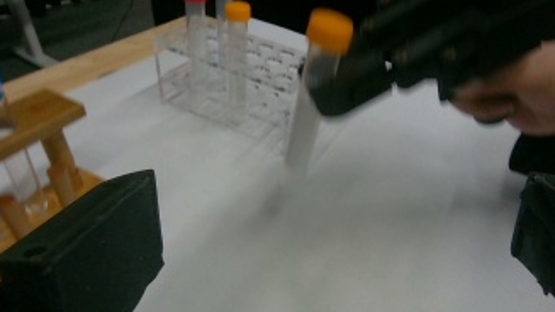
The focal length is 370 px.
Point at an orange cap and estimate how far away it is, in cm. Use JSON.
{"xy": [330, 29], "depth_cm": 16.8}
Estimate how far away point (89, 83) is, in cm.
41.0
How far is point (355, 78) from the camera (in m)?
0.179
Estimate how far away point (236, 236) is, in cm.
27.9
